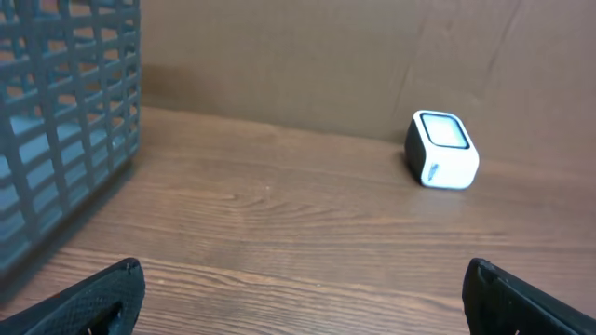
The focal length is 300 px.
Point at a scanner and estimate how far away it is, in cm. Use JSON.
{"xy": [442, 150], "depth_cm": 46.6}
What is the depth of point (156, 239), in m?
0.32
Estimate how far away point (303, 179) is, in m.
0.46
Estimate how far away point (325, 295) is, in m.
0.29
